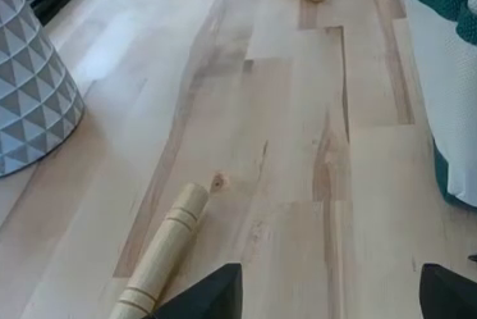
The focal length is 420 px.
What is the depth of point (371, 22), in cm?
37.5
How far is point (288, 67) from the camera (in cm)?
34.4
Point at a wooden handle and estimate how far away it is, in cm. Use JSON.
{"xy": [136, 302], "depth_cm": 19.5}
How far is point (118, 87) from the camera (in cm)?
36.7
